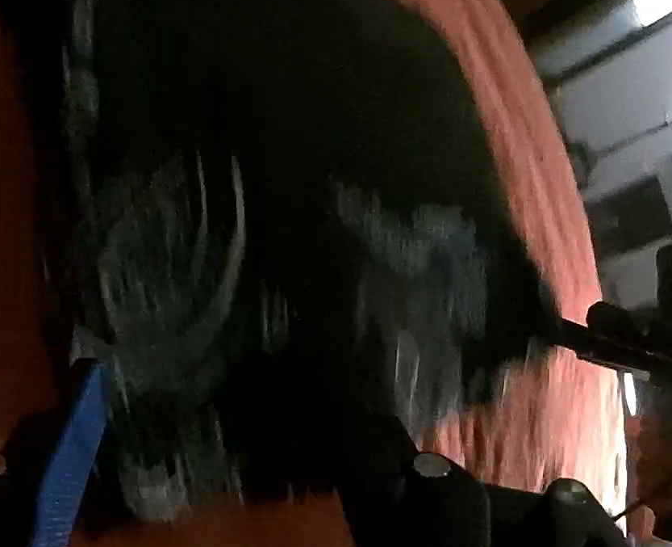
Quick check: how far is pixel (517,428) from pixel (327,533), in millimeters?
Roughly 190 mm in a straight line.
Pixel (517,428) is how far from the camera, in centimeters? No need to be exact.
It's about 32 cm away.
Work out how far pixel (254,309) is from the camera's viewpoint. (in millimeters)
Approximately 149 mm.
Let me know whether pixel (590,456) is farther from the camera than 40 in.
No
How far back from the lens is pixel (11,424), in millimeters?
111 mm or so.
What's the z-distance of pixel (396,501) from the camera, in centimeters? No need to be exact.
About 8 cm from the camera.
